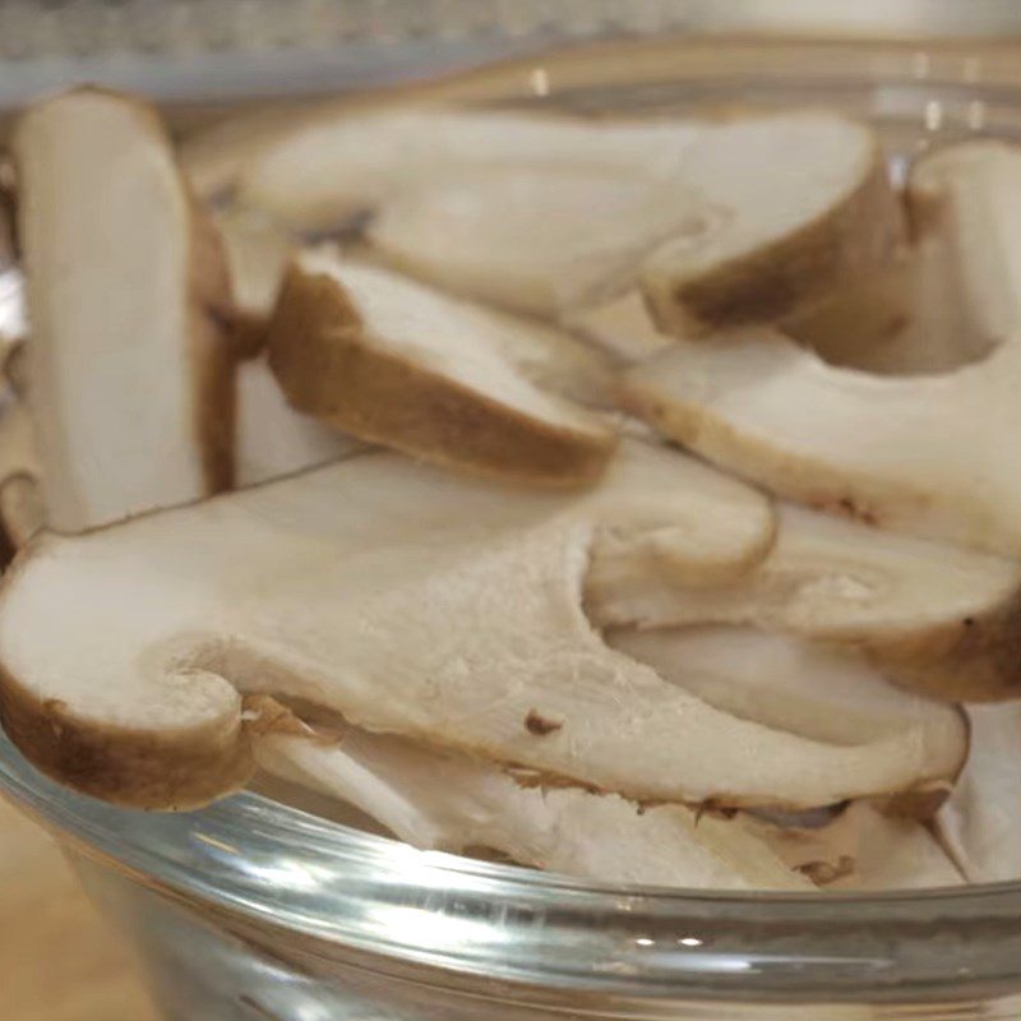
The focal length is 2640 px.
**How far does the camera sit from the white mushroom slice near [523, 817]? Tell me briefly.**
Approximately 21.2 cm.

